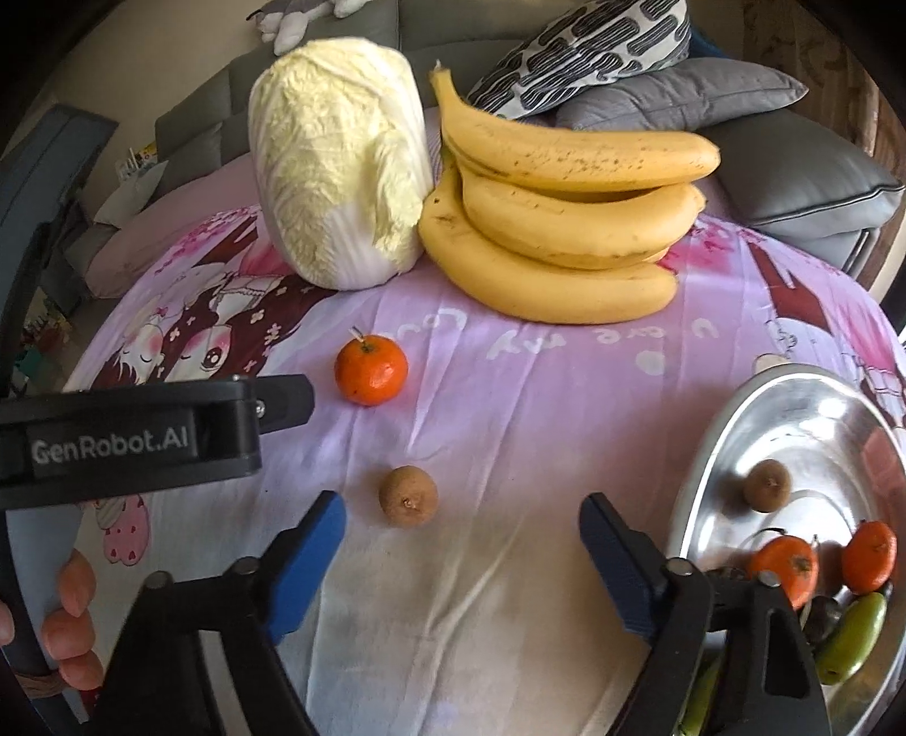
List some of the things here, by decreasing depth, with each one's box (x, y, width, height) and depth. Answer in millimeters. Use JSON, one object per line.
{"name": "yellow banana bunch", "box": [418, 160, 259, 164], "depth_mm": 186}
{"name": "yellow banana bunch", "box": [461, 168, 244, 101], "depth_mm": 163}
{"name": "yellow banana bunch", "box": [430, 68, 290, 124], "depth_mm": 146}
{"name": "brown longan fruit", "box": [379, 466, 60, 62], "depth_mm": 133}

